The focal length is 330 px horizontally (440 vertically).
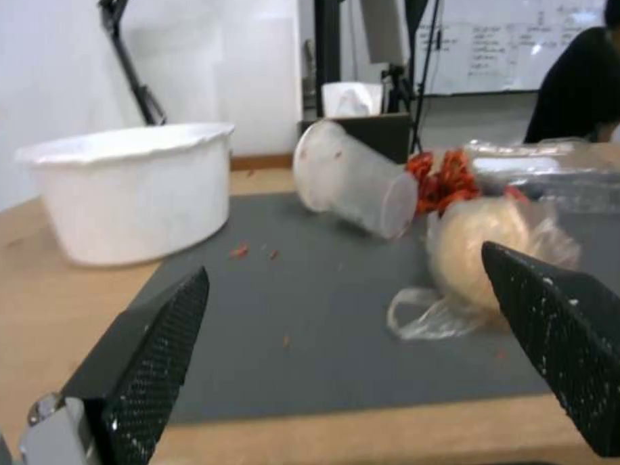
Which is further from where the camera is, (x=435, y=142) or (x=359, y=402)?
(x=435, y=142)

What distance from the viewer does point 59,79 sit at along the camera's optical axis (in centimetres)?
70.2

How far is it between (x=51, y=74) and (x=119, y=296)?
0.624m

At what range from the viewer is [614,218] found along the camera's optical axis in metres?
0.382

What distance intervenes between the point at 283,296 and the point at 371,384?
0.107 metres

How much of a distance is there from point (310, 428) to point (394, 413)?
0.045 metres

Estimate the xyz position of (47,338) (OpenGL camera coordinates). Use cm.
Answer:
(-19.8, -6.0, -24.8)

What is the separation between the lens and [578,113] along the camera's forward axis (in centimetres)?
152.6

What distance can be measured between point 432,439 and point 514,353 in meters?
0.083

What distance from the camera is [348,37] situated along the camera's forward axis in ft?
7.755

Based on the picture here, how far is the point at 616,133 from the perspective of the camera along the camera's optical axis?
4.916 ft

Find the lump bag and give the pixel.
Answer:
(478, 260)

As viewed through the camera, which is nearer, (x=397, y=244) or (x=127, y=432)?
(x=127, y=432)

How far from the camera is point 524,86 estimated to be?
243.6cm

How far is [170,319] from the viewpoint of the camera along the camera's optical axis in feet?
0.303

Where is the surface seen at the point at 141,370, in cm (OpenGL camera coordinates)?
(-4.0, -2.5, -7.8)

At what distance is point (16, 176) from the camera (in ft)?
2.440

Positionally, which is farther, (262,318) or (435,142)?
(435,142)
